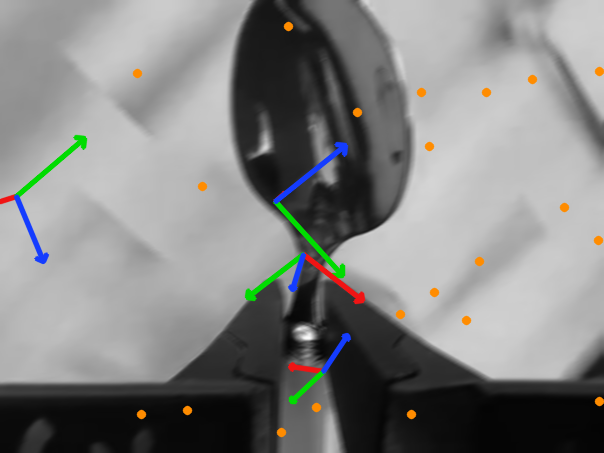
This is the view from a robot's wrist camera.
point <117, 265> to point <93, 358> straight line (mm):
49
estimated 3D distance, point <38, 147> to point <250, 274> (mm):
112
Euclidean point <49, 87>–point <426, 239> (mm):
202
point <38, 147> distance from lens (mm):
164
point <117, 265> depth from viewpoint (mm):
184
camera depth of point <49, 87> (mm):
162
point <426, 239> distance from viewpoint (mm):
237
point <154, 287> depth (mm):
192
